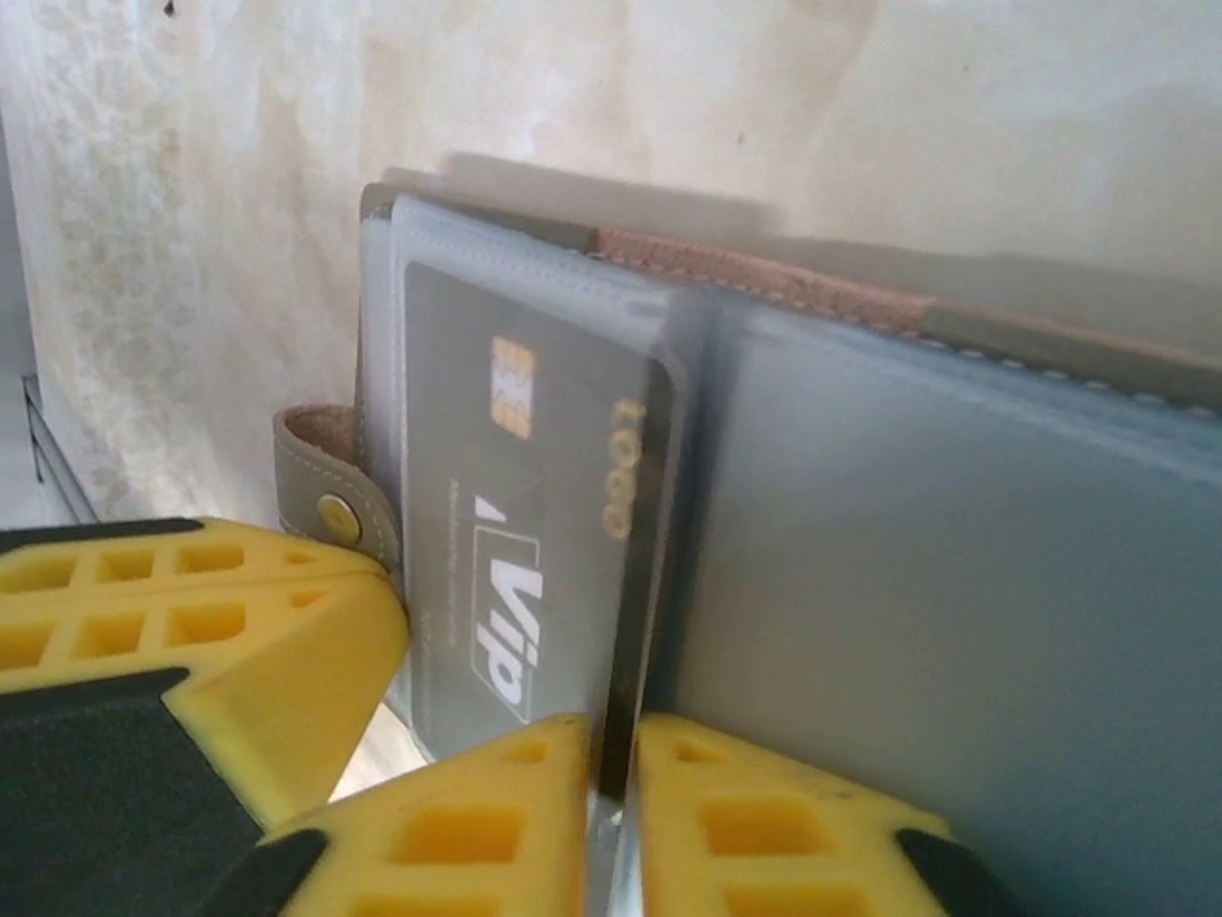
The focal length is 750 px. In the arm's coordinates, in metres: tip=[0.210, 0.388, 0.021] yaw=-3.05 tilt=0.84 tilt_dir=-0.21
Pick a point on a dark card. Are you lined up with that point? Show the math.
Dark card: at (518, 553)
Spot straight below the gripper: (616, 750)
Error right in the image: about -0.016 m
Error up in the image: about 0.023 m
Image right, in the arm's axes = (cos(yaw), sin(yaw)) = (cos(-3.05), sin(-3.05)) = (-0.996, -0.091)
Image up, in the arm's axes = (-sin(yaw), cos(yaw)) = (0.091, -0.996)
Move = error right * image right + error up * image up = -0.016 * (-0.996, -0.091) + 0.023 * (0.091, -0.996) = (0.018, -0.021) m
New position = tip + move = (0.210, 0.388) + (0.018, -0.021) = (0.228, 0.367) m
Distance to move = sqrt(0.018^2 + (-0.021)^2) = 0.028 m
Lined up (within 0.02 m)? 0.028 >= 0.02, so no
